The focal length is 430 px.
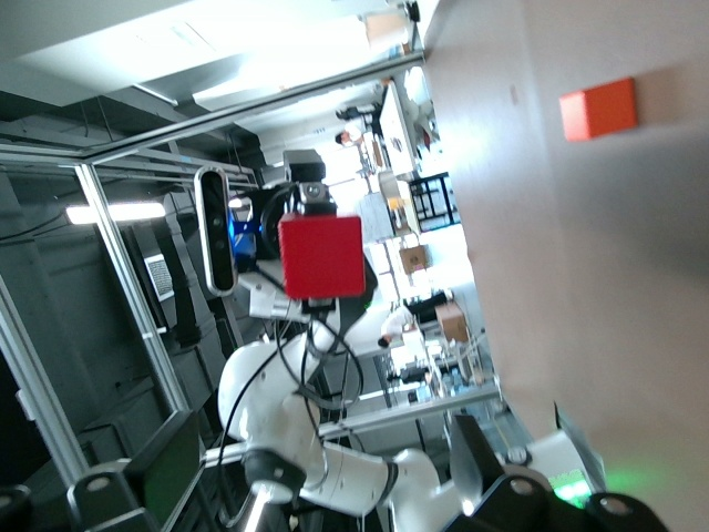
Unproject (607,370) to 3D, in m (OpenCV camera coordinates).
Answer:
(0.364, 0.150, 0.618)

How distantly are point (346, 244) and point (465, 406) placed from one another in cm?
131.6

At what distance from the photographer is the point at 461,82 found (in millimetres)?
1005

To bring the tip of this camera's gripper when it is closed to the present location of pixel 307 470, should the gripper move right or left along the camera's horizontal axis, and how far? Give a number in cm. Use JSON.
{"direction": "left", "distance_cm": 6.7}

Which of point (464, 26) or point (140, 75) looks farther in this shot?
point (140, 75)

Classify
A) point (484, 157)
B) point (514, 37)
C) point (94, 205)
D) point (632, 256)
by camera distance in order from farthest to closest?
point (94, 205), point (484, 157), point (514, 37), point (632, 256)

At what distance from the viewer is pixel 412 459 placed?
778 mm

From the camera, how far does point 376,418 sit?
143.7 cm

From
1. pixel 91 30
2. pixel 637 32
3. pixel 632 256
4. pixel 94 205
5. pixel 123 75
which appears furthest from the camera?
pixel 123 75

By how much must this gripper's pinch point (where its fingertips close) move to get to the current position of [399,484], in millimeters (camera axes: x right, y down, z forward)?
(85, 322, 587)

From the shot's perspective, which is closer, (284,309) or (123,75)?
(284,309)

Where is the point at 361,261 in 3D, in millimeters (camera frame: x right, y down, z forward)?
(2, -4, 226)

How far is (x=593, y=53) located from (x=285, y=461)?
661mm

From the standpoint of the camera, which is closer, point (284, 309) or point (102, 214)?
point (284, 309)

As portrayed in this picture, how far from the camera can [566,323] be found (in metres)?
0.733

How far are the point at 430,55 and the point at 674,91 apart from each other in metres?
0.997

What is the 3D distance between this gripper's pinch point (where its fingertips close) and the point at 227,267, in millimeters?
247

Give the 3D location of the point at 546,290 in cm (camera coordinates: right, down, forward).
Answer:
(35.2, 4.3, 79.4)

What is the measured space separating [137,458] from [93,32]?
314.0 cm

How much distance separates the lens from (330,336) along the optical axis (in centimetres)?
51.8

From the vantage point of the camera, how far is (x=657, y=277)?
17.77 inches

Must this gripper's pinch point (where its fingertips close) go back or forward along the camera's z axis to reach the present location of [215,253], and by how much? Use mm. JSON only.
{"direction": "forward", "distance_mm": 211}

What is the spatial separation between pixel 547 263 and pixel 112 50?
307.8 centimetres

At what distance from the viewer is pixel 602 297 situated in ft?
1.915

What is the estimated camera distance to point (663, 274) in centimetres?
44.2

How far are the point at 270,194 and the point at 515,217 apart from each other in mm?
629

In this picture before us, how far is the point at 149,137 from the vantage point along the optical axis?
53.55 inches
